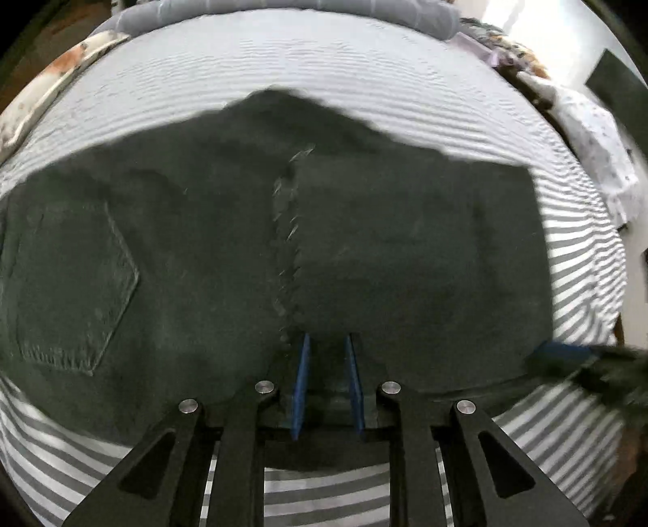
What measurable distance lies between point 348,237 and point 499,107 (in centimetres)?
49.3

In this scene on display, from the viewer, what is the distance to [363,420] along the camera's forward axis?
0.218 ft

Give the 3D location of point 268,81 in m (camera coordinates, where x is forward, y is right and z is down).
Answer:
(0.196, -0.058, -0.196)

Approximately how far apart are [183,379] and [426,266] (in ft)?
0.50

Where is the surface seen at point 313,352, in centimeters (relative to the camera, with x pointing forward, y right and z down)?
(11.8, -0.6, 3.9)

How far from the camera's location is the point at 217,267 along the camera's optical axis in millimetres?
126

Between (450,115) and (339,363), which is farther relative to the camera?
(450,115)

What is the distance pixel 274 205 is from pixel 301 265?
0.134 feet

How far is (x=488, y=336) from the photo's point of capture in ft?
0.44

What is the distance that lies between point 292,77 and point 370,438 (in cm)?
30.1

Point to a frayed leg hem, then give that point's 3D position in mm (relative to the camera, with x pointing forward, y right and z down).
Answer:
(287, 243), at (136, -21, -17)

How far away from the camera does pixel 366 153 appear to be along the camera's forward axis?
0.557 ft

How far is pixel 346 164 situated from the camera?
0.16 m

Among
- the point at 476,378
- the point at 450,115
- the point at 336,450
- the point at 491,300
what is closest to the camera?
the point at 336,450

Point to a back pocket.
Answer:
(68, 283)

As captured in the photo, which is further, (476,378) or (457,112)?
(457,112)

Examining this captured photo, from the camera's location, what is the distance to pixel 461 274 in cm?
14.6

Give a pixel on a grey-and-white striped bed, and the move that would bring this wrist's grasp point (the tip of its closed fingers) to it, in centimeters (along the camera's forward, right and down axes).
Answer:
(324, 68), offset (9.5, -0.1, -28.0)

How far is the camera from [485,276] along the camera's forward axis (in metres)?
0.15

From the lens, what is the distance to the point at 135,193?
13.1 centimetres

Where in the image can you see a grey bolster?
[307, 3]
